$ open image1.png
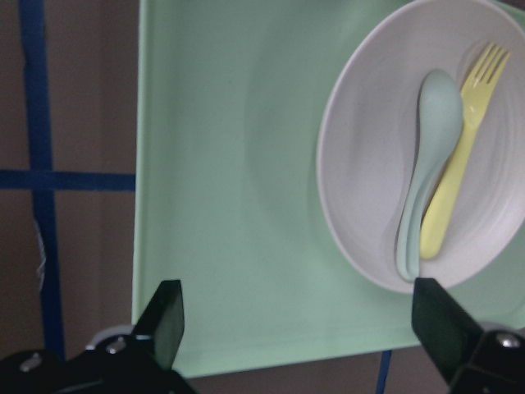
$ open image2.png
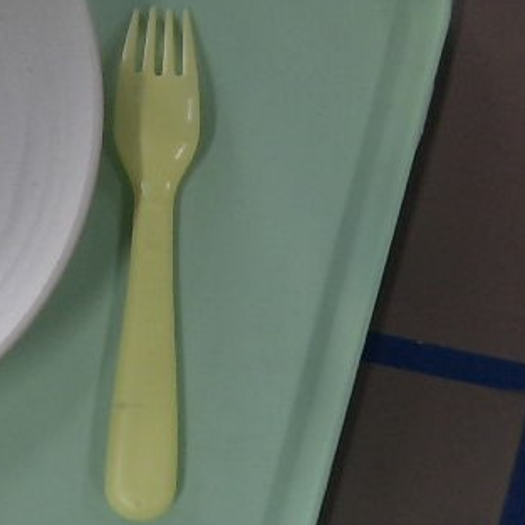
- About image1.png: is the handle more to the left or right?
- right
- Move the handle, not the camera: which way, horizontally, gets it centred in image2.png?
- right
